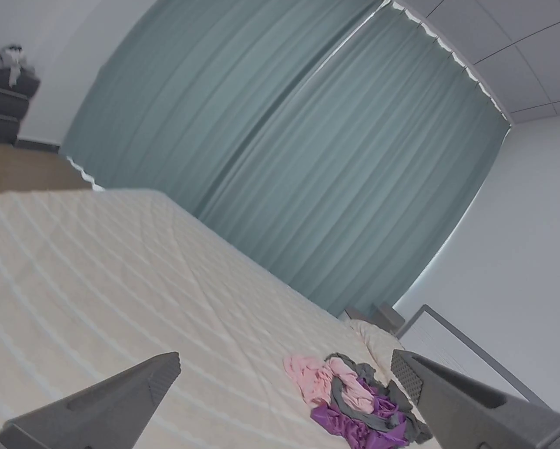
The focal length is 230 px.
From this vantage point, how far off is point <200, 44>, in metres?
about 1.478 m
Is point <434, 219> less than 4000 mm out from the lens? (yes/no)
yes
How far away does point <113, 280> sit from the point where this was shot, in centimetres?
about 47.3 cm
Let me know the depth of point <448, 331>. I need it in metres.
about 1.137 m
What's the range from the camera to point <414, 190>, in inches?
about 64.5 in
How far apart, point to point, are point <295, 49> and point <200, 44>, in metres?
about 0.742 m
